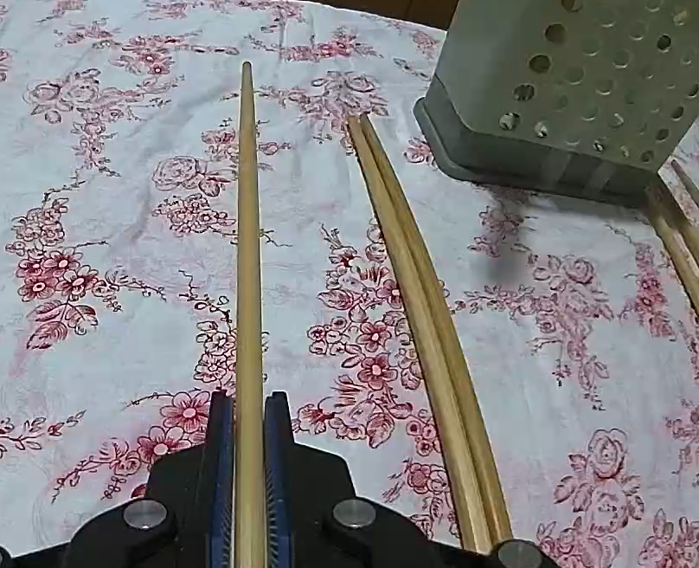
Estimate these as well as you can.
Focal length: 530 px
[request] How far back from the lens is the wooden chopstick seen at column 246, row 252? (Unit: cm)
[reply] Looks like 16.0 cm.
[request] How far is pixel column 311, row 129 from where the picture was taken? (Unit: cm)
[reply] It's about 21.5 cm away.
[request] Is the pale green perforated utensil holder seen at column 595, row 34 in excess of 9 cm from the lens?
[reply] Yes.
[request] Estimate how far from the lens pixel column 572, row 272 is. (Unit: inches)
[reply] 8.1 in from the camera.
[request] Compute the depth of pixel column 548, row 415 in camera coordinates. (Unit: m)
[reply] About 0.157 m from the camera.
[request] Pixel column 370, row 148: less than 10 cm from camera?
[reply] No.
